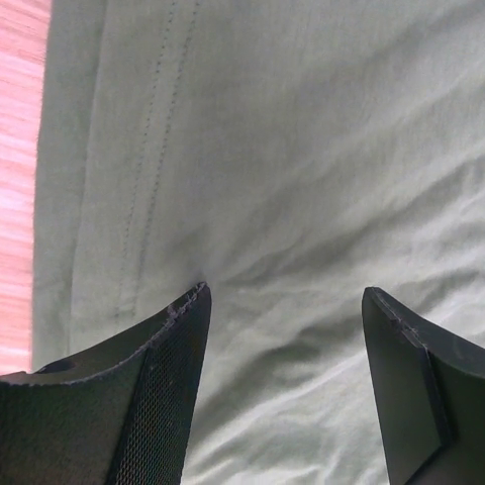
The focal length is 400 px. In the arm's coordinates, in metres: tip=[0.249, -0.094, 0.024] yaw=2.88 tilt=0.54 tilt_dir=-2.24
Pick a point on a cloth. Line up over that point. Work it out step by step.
Cloth: pixel (295, 156)
Spot straight below the gripper: (282, 278)
Gap right in the image ≈ 0.005 m
Gap up in the image ≈ 0.049 m
Image right, in the arm's axes = (cos(yaw), sin(yaw)) = (cos(2.88), sin(2.88)) = (-0.966, 0.259)
Image up, in the arm's axes = (-sin(yaw), cos(yaw)) = (-0.259, -0.966)
Move = gap right × image right + gap up × image up = 0.005 × (-0.966, 0.259) + 0.049 × (-0.259, -0.966) = (-0.018, -0.046) m
New position = tip + move = (0.249, -0.094) + (-0.018, -0.046) = (0.231, -0.140) m
Length of the move = √((-0.018)² + (-0.046)²) = 0.049 m
Lined up before moving (within 0.02 m)? 0.049 ≥ 0.02, so no
